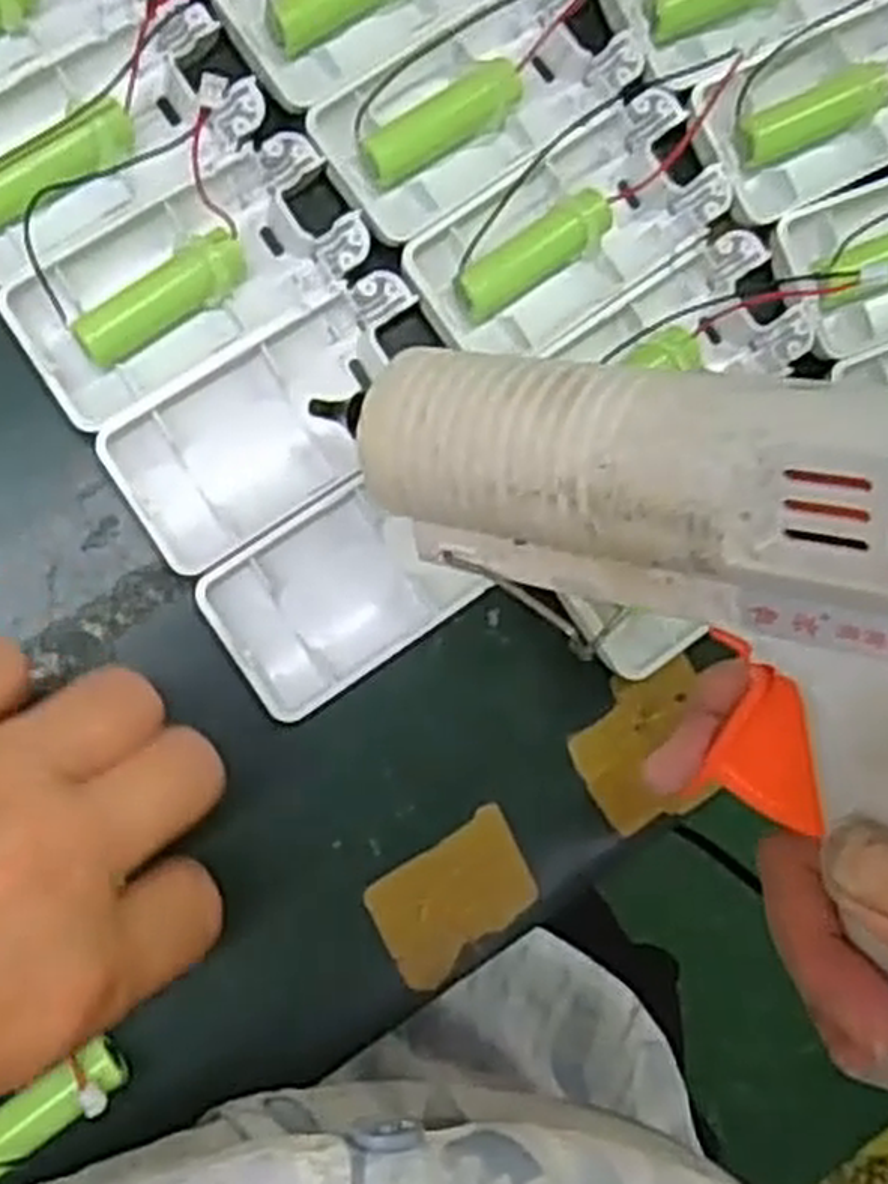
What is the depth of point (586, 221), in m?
0.33
